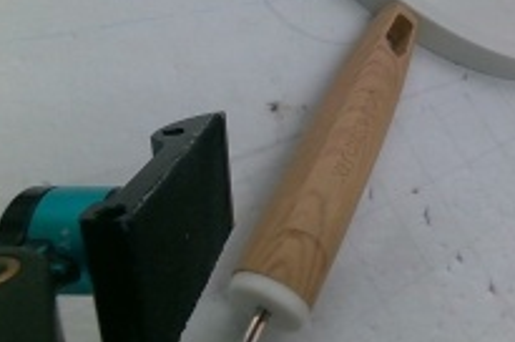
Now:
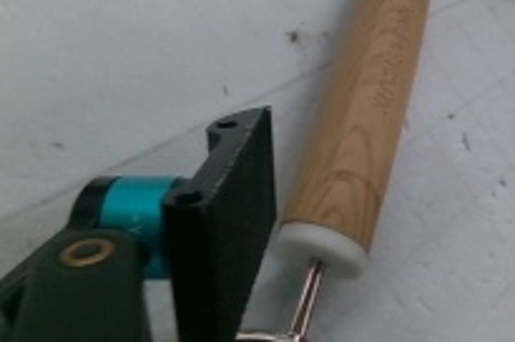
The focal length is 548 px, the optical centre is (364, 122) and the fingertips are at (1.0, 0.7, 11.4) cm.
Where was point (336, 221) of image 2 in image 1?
[283, 274]
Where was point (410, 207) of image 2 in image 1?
[364, 271]
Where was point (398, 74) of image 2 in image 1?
[360, 147]
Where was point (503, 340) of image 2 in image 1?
out of view
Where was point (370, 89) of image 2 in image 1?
[331, 158]
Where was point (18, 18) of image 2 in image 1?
[32, 72]
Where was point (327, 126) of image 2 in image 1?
[288, 188]
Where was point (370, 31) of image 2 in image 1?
[340, 107]
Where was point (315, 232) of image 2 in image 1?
[262, 282]
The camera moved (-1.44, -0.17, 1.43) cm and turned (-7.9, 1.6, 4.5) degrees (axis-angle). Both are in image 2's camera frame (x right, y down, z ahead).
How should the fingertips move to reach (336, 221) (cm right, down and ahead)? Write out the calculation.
Match in image 1: (283, 274)
Lens distortion: small
Without the rotation = (283, 274) rotated by (7.9, -1.6, -4.5) degrees = (279, 202)
Shift in x = 279 - 336 = -57 px
Pixels from centre = 279 - 364 = -85 px
Depth = (focal length * move right - pixels from centre * move ahead) / shift = (548 * (-1.44) - (-85) * 1.43) / (-57) = (-789.12 - (-121.55)) / (-57) = -667.57 / (-57) = 11.7 cm
Right of the camera = (x - centre x) * depth / focal length = (336 - 364) * 11.7 / 548 = -0.6 cm
Down from the camera = (y - centre y) * depth / focal length = (221 - 122) * 11.7 / 548 = 2.1 cm
Offset = (right, down, depth) - fingertips = (-0.6, 2.1, 11.7) - (1.0, 0.7, 11.4) = (-1.6, 1.4, 0.3) cm
Between the fingers? maybe
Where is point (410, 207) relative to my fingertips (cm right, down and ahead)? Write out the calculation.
Match in image 1: (364, 271)
Lens distortion: small
Without the rotation = (364, 271) rotated by (7.9, -1.6, -4.5) degrees = (357, 193)
Shift in x = 357 - 410 = -53 px
Pixels from centre = 357 - 364 = -7 px
Depth = (focal length * move right - pixels from centre * move ahead) / shift = (548 * (-1.44) - (-7) * 1.43) / (-53) = (-789.12 - (-10.01)) / (-53) = -779.11 / (-53) = 14.7 cm
Right of the camera = (x - centre x) * depth / focal length = (410 - 364) * 14.7 / 548 = 1.2 cm
Down from the camera = (y - centre y) * depth / focal length = (207 - 122) * 14.7 / 548 = 2.3 cm
Offset = (right, down, depth) - fingertips = (1.2, 2.3, 14.7) - (1.0, 0.7, 11.4) = (0.2, 1.6, 3.3) cm
Between the fingers? no
